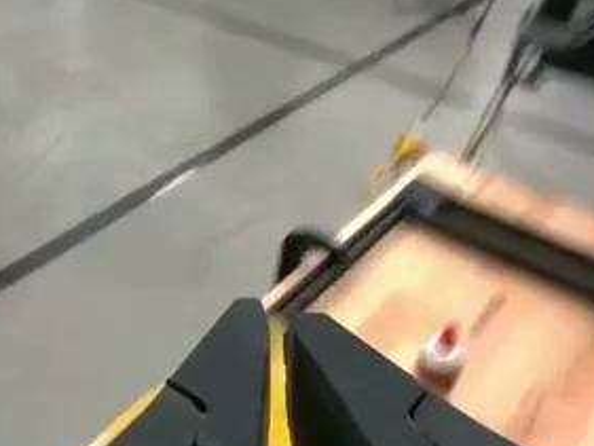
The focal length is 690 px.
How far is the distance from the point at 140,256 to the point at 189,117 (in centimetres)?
95.2

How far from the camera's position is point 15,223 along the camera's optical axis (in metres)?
2.158

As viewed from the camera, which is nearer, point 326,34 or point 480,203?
point 480,203

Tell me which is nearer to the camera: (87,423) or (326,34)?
(87,423)

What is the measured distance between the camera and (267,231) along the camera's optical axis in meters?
2.241

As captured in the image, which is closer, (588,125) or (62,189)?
(62,189)

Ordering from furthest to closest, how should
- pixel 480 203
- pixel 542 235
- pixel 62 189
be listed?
pixel 62 189 > pixel 480 203 > pixel 542 235

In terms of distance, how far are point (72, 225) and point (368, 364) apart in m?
2.220

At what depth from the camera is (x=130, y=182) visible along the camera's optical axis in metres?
2.407

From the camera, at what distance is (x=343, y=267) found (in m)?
0.759

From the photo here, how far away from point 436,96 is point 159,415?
128.44 inches

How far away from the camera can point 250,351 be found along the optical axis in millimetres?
85

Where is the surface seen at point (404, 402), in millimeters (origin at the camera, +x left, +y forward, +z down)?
(-11, 74, 19)

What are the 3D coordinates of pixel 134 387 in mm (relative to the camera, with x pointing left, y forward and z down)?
(403, 1658, 406)

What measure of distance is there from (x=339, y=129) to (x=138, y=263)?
117.5 cm

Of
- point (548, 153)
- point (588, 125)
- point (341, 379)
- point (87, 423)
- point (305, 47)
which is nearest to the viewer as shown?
point (341, 379)

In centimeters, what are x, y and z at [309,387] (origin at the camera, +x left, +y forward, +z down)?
(-0.1, 8.8, 2.1)

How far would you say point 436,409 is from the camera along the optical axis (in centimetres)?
7.3

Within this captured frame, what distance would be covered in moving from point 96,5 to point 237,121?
1.546 m

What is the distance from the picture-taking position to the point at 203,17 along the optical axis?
377.9 centimetres

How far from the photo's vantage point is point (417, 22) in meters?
3.992

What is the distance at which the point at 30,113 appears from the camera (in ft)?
9.068

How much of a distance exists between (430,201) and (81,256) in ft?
4.736
